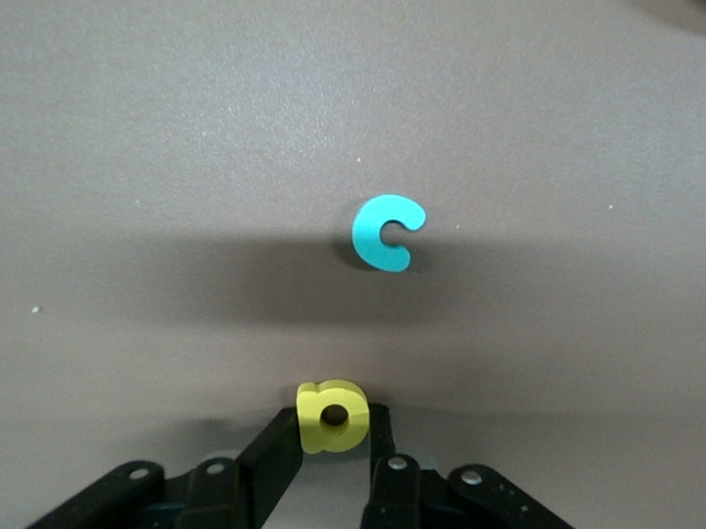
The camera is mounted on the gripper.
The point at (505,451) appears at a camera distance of 6 inches.
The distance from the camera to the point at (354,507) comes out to 6 inches.
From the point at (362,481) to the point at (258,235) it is 4 inches.
